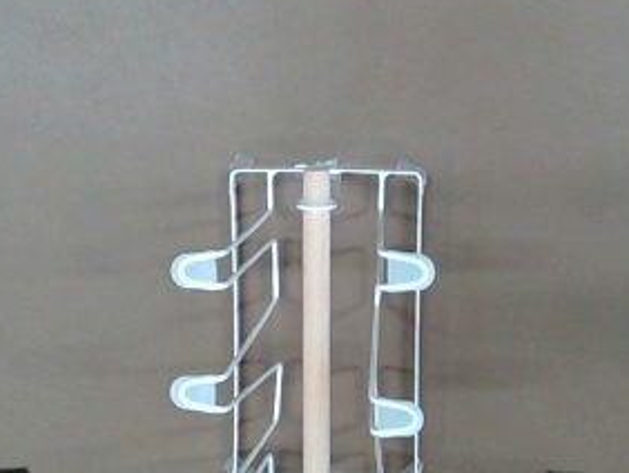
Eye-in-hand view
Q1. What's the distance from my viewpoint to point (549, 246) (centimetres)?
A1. 60.0

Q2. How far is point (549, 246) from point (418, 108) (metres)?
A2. 0.134

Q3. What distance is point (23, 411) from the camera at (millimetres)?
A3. 639

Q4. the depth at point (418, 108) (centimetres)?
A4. 58.8

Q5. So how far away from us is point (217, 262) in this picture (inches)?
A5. 18.3

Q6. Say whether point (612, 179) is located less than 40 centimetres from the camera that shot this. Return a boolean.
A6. false

